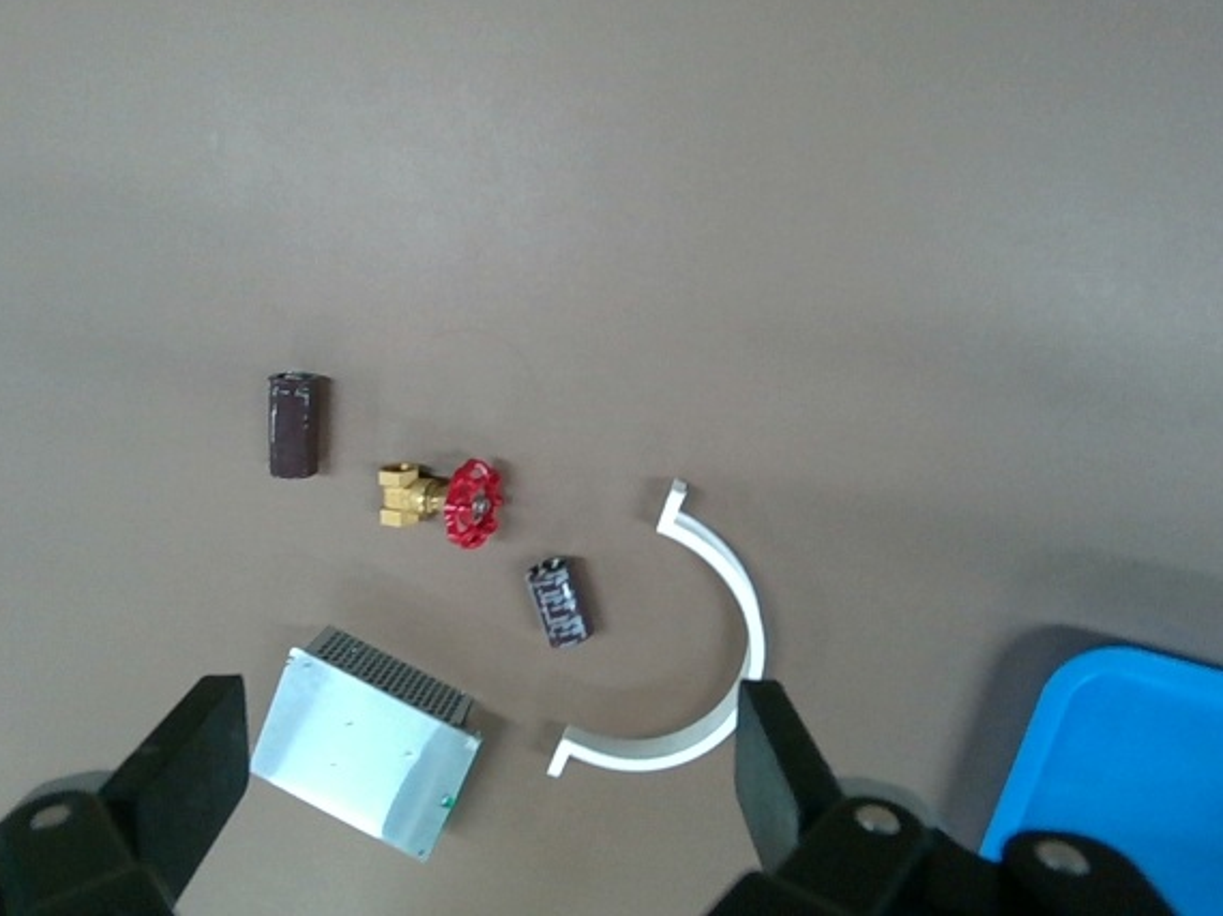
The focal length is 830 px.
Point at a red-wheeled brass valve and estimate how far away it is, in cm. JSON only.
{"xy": [466, 498], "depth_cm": 46.9}
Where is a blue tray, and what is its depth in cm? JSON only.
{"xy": [1121, 756], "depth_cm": 46.7}
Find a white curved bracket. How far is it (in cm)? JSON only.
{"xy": [672, 749], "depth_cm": 49.7}
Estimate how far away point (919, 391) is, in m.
0.453
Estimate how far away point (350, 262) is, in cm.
49.9
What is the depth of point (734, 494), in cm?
48.2
